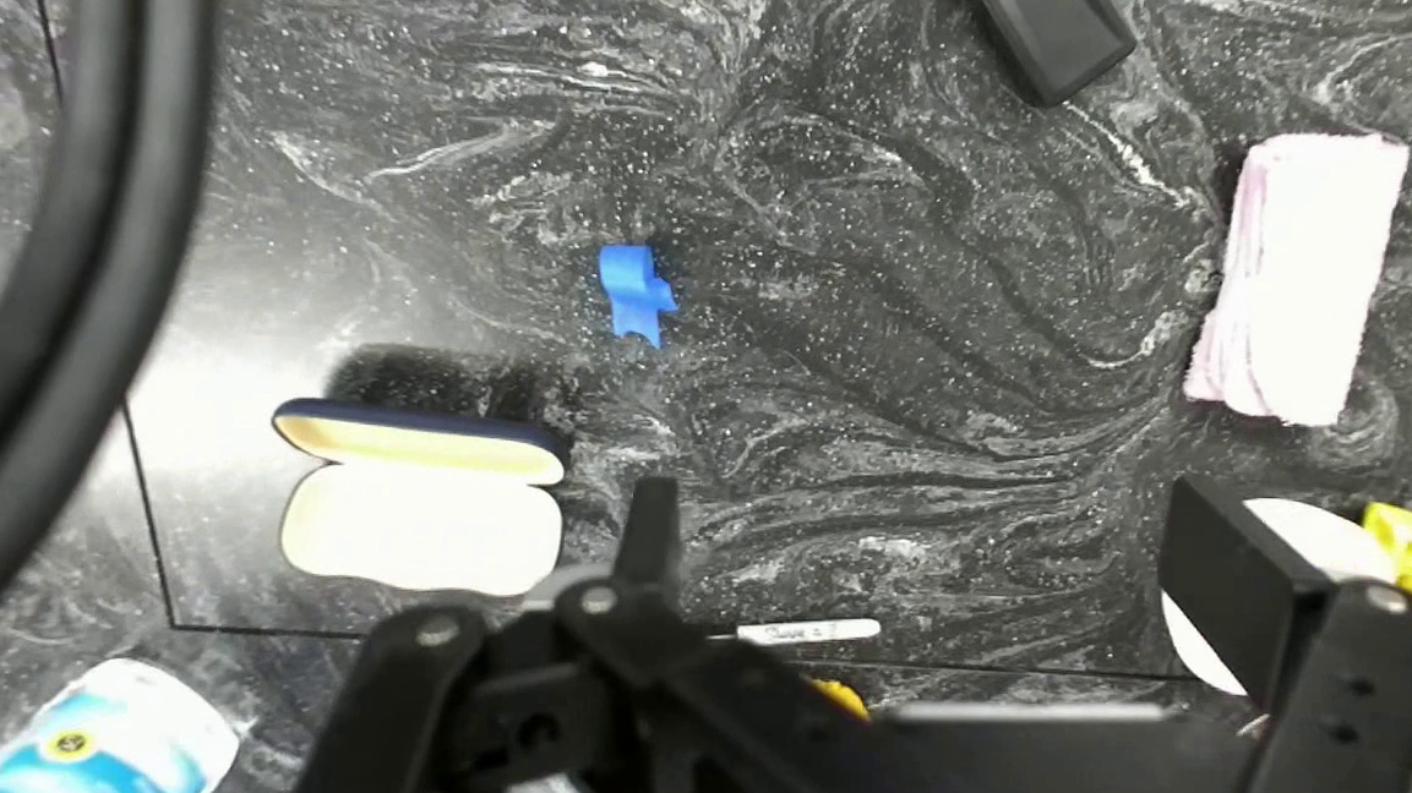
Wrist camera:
(1) From this photo, how wide is the towel?
A. 0.043 metres B. 0.074 metres
Solution: B. 0.074 metres
(2) What would the towel measure tip to tip?
A. 0.417 metres B. 0.143 metres C. 0.244 metres D. 0.714 metres
Solution: B. 0.143 metres
